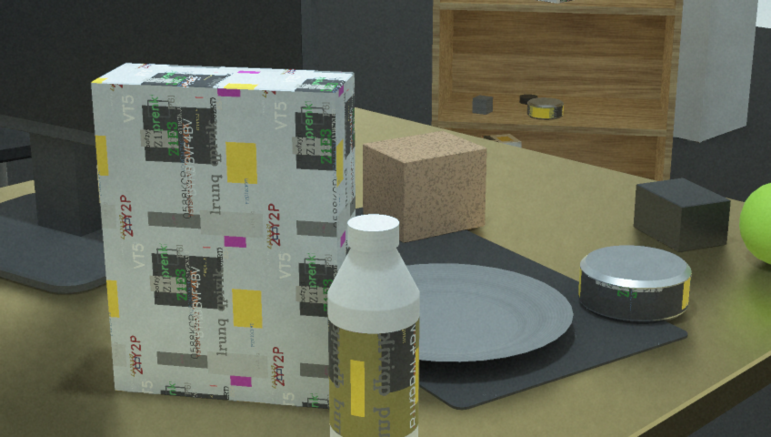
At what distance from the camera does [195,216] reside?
795mm

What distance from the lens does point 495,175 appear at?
1.320 m

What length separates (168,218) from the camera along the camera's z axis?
799 millimetres

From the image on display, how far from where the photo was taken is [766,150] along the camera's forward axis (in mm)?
3740

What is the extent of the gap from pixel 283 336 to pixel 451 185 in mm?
355

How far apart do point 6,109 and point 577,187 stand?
561mm

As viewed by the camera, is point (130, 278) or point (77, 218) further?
point (77, 218)

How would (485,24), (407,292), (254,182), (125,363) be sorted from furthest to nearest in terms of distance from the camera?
(485,24), (125,363), (254,182), (407,292)

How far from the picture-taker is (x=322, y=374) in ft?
2.674

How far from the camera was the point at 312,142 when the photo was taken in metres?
0.765

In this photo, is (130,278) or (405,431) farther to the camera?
(130,278)

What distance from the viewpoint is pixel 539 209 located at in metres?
1.211

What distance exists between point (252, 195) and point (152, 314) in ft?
0.366

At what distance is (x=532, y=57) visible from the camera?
3.135 m

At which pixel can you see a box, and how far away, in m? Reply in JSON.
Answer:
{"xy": [425, 183], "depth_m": 1.111}

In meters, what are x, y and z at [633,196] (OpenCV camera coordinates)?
(0.247, -0.022, 1.252)

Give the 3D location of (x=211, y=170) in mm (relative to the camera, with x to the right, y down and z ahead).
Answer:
(-109, -30, 783)

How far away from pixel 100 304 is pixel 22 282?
83 millimetres
